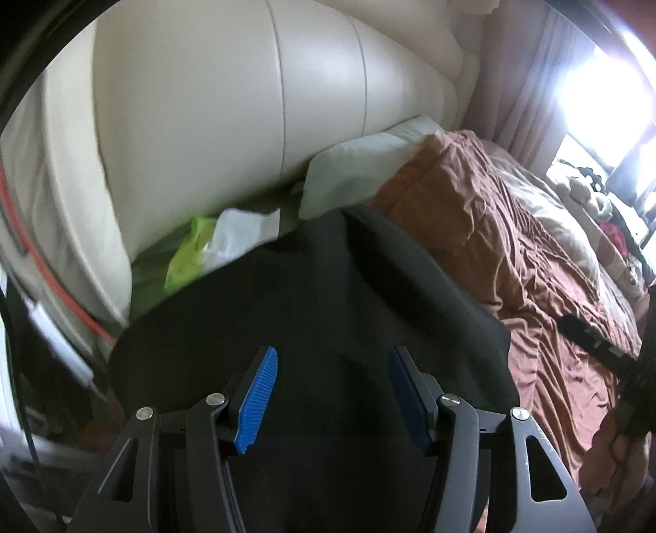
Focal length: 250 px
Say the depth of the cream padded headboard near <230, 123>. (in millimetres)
235 mm
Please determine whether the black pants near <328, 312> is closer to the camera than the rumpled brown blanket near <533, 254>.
yes
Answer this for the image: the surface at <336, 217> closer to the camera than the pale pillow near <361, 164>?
yes
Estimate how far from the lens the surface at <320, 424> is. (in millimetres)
129 mm
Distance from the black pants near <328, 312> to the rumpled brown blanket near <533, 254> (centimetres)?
71.4 cm
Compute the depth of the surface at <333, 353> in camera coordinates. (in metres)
0.154 m
